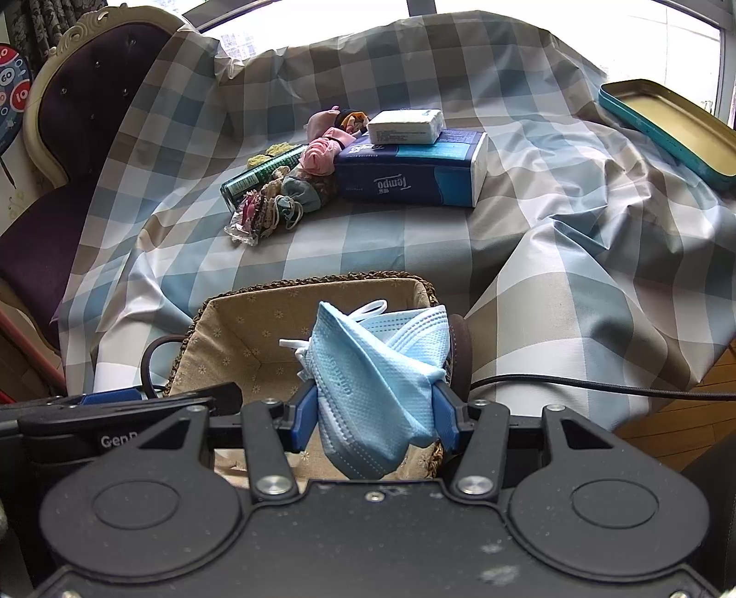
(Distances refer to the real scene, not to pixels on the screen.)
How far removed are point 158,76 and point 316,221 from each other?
58.0cm

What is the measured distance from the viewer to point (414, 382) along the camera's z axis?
4.73 inches

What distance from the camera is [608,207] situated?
308mm

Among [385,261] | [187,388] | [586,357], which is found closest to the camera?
[586,357]

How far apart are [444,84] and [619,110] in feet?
1.159

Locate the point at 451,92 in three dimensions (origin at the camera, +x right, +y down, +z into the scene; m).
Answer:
(0.154, -0.436, 0.590)

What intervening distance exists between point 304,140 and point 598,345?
2.070 ft

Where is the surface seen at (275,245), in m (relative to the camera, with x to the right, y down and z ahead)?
(-0.115, -0.070, 0.378)

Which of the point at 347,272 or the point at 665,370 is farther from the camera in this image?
the point at 347,272

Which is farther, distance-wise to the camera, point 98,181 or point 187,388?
point 98,181

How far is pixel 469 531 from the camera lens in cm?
4.5

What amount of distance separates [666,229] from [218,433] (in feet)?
1.418

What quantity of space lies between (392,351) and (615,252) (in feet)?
0.978

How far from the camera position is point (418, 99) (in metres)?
0.607

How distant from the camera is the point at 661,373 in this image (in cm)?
21.3

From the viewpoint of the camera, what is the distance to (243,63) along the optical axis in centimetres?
58.7

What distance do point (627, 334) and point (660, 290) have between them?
0.137 meters

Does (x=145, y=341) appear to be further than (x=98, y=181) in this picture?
No

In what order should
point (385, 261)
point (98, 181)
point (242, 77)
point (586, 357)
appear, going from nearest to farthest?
point (586, 357) → point (385, 261) → point (98, 181) → point (242, 77)

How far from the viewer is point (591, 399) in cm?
18.8

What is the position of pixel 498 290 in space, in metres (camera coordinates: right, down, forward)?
(0.108, -0.014, 0.291)

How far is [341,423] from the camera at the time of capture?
0.119m

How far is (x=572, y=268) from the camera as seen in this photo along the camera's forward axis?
0.254 metres
